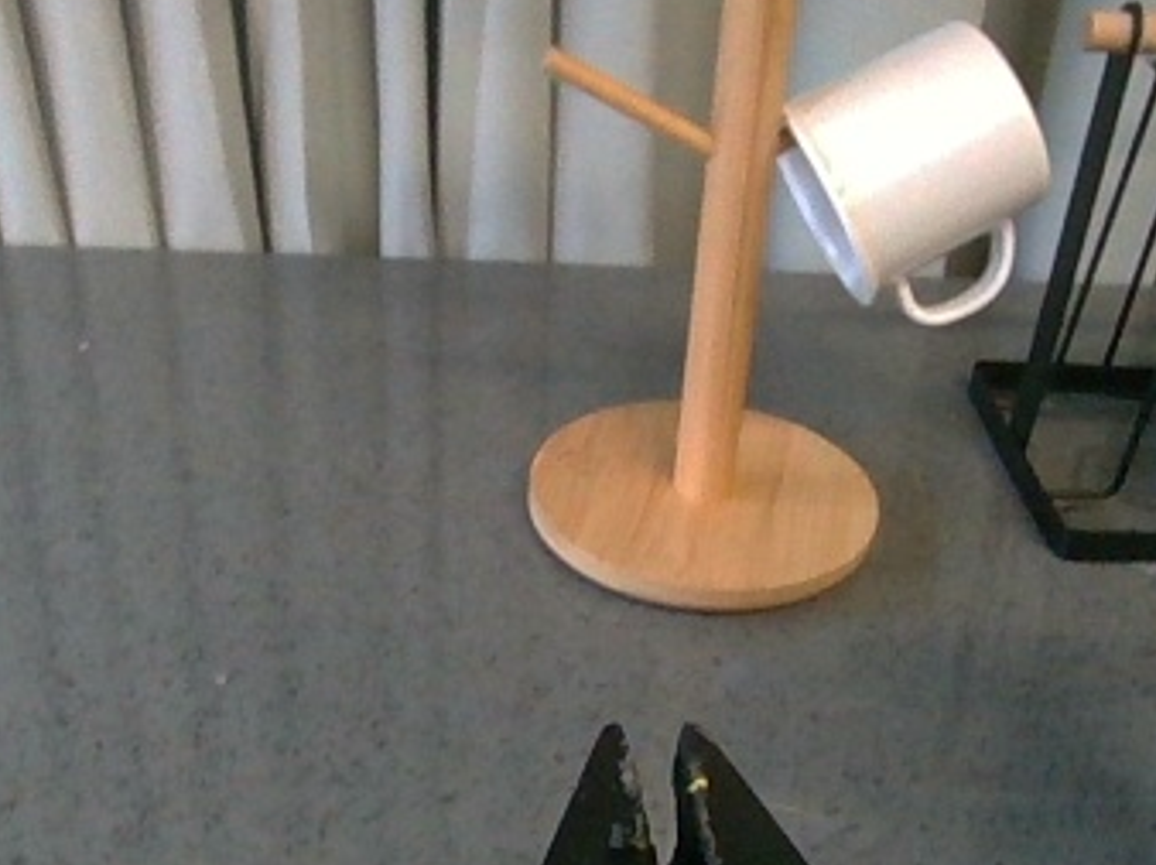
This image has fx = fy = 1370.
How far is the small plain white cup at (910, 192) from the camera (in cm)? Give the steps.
Real size ≈ 8.0 cm
Opposite edges: (818, 241), (1038, 125)
Size in pixels = √((1038 − 818)² + (241 − 125)²) = 249 px
Depth = focal length × real size ÷ size in pixels = 1370 × 8.0 ÷ 249 = 44.0 cm
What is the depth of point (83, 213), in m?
0.702
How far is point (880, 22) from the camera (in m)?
0.632
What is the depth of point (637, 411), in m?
0.550
